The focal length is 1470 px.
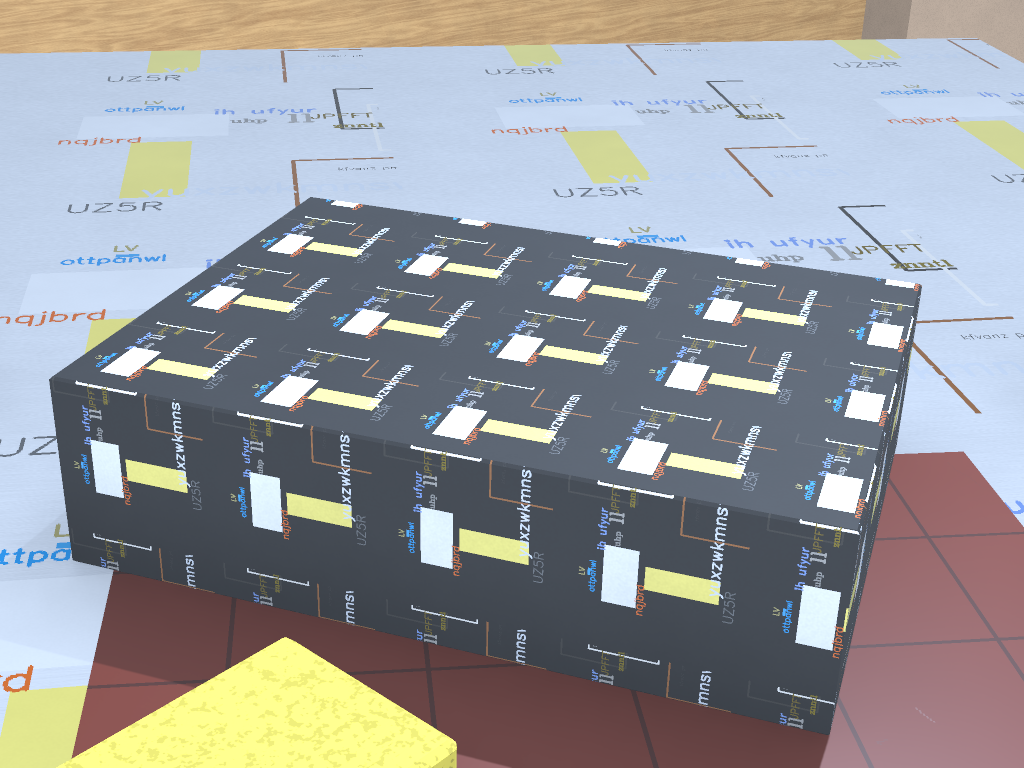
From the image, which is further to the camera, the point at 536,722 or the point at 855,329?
the point at 855,329

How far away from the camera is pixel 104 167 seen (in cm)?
77.1

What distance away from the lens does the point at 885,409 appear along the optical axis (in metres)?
0.407

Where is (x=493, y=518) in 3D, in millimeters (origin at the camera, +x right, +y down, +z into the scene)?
(-5, 35, 383)

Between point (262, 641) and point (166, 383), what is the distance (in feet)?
0.251

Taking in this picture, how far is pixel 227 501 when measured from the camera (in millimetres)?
410

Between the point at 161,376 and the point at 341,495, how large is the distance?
0.212ft

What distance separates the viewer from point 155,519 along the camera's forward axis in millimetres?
422

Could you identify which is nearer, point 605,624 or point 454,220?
point 605,624

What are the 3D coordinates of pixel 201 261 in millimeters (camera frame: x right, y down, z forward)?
(-139, -55, 657)

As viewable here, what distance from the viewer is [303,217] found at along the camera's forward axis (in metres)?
0.532

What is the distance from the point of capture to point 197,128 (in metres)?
0.836

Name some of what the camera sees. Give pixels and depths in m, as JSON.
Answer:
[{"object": "box", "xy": [508, 448], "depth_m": 0.382}]

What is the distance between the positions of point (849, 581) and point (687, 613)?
0.043 meters

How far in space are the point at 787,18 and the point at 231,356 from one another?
3.911m

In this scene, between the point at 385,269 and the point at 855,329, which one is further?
the point at 385,269

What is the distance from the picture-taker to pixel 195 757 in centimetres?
31.2

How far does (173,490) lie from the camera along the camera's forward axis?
415mm
